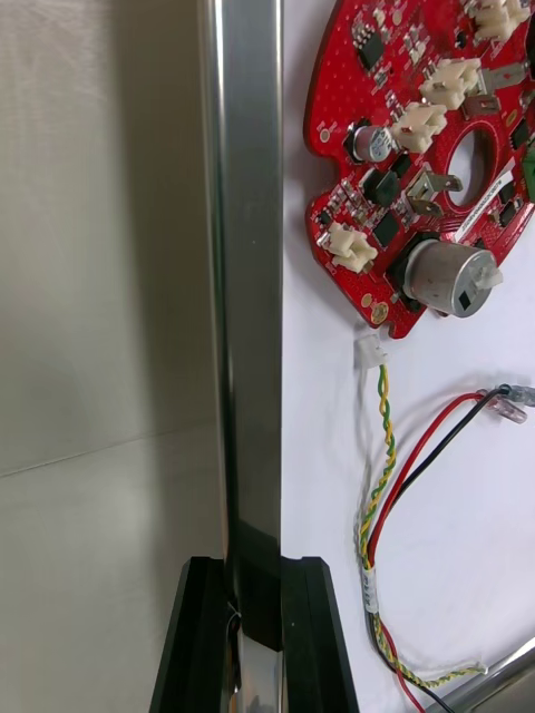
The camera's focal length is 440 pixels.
Find the depth of the point at (x=109, y=487). In cm, please. A rough figure will do. -> Approx. 11 cm.
How much distance separates the camera from the point at (x=162, y=48) (cm)? A rough figure will do. -> Approx. 9 cm.
the depth at the point at (x=79, y=66) (cm)? A rough figure will do. -> Approx. 9 cm.
Find the distance between the point at (x=366, y=148) and the camera. In cm, please. A rough figure will do. -> Approx. 10 cm.
Given the point at (x=379, y=672) and the point at (x=32, y=25), return the one closer to the camera. -> The point at (x=32, y=25).
